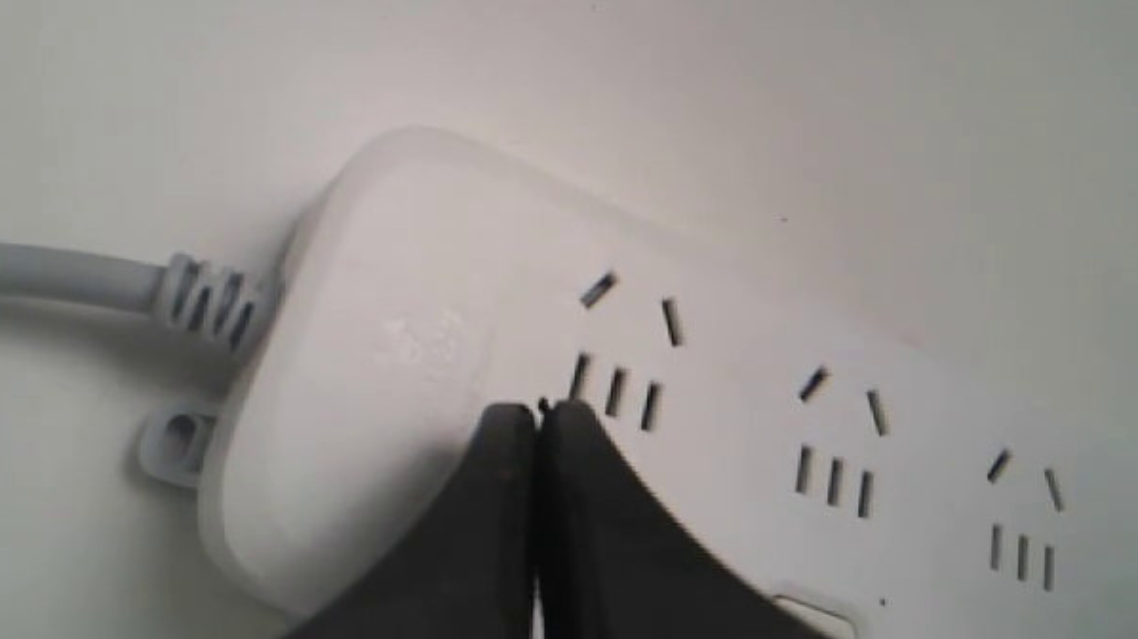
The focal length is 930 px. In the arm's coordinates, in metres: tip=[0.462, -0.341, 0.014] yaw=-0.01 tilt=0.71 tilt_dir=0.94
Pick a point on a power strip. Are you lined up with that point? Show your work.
Power strip: pixel (398, 326)
Going straight down, the gripper lands at: (417, 496)
Error right in the image: about -0.012 m
Error up in the image: about 0.026 m
Image right, in the arm's axes = (cos(yaw), sin(yaw)) = (cos(-0.01), sin(-0.01)) = (1.000, -0.010)
Image up, in the arm's axes = (-sin(yaw), cos(yaw)) = (0.010, 1.000)
Move = error right * image right + error up * image up = -0.012 * (1.000, -0.010) + 0.026 * (0.010, 1.000) = (-0.012, 0.026) m
Goal = tip + move = (0.462, -0.341) + (-0.012, 0.026) = (0.450, -0.315) m
Length of the move = sqrt((-0.012)^2 + 0.026^2) = 0.029 m
Lined up (within 0.02 m)? 0.029 >= 0.02, so no
